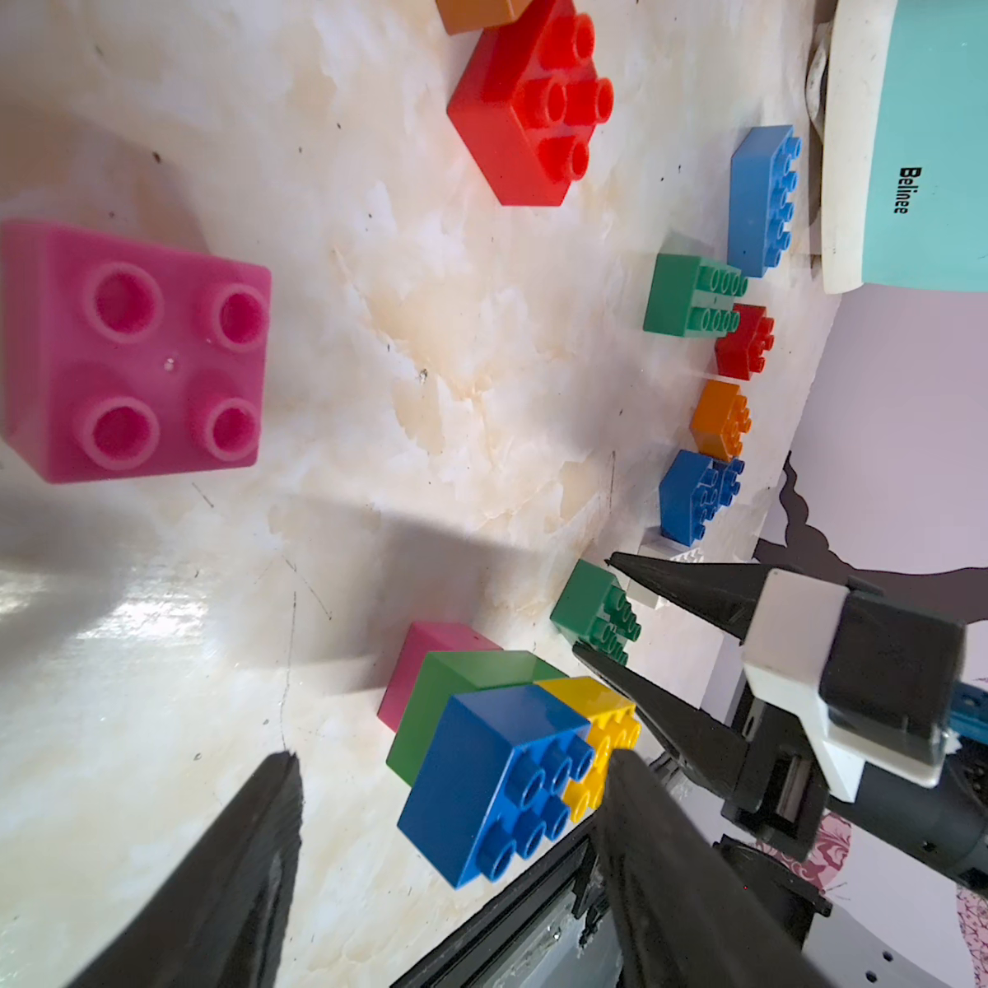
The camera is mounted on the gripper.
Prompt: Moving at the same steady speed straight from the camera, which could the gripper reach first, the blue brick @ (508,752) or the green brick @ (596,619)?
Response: the blue brick

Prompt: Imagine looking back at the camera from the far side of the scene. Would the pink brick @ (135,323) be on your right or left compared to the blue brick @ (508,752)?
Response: right

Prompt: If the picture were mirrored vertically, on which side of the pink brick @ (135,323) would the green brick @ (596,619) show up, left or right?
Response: right

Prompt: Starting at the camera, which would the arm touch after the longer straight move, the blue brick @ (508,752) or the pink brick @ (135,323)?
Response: the blue brick

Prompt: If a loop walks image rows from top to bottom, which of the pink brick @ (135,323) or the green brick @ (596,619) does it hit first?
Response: the pink brick

